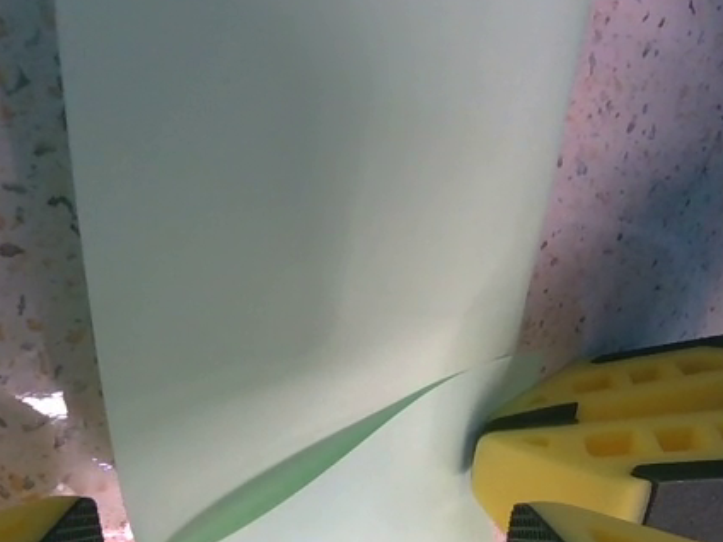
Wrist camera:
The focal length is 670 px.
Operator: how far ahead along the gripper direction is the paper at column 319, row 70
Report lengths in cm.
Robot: ~4 cm
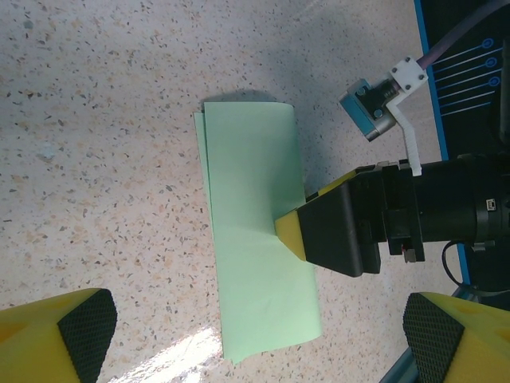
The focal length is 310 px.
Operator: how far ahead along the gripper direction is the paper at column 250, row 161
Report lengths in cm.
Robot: ~17 cm
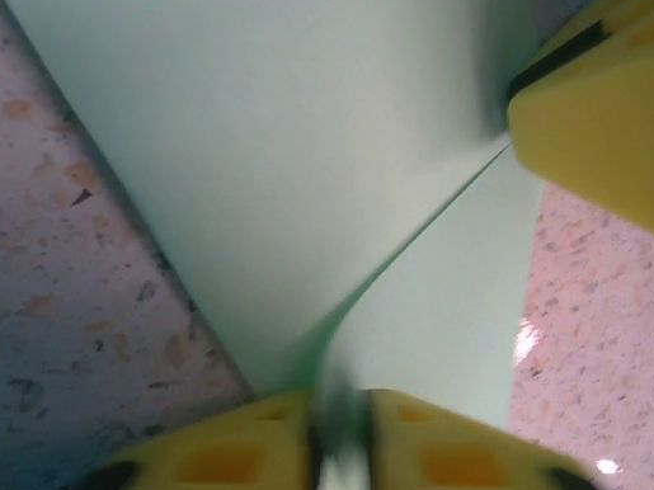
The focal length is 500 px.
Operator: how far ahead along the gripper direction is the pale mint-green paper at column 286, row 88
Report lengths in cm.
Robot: ~2 cm
